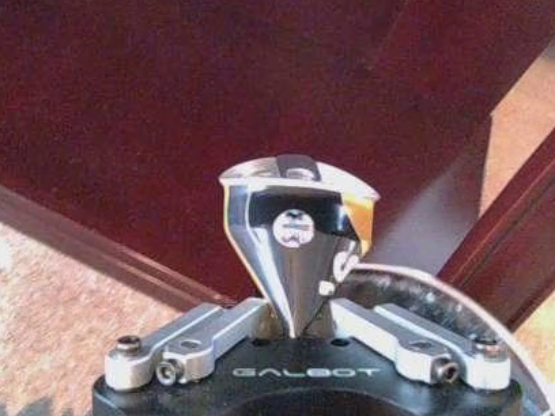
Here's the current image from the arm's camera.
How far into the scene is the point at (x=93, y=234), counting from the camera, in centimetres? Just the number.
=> 52.3
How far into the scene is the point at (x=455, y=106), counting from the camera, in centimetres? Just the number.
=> 75.6
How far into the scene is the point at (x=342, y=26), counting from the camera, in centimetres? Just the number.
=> 71.7
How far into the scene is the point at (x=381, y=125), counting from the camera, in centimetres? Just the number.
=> 70.5
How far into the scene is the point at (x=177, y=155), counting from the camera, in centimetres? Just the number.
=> 59.6
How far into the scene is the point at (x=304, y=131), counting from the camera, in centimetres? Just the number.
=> 66.6
